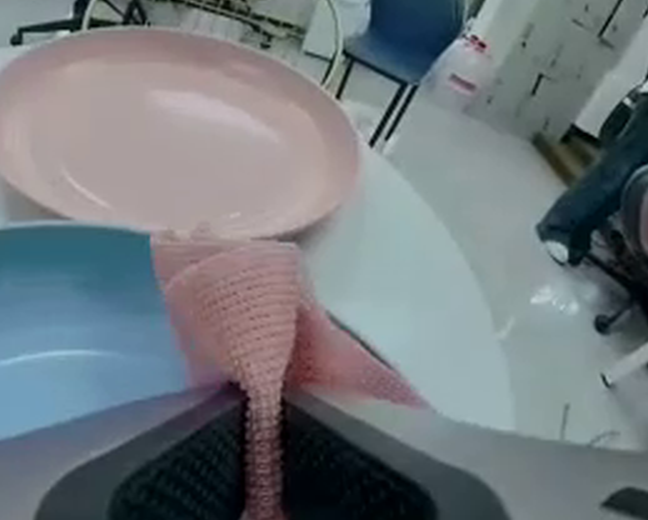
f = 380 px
Report the depth value at the point at <394, 136>.
Around 193 centimeters
Which one is more distant from the lens: the cloth at <256, 376> or the point at <293, 186>? If something is missing from the image, reply unknown.
The point at <293, 186>
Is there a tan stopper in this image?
No
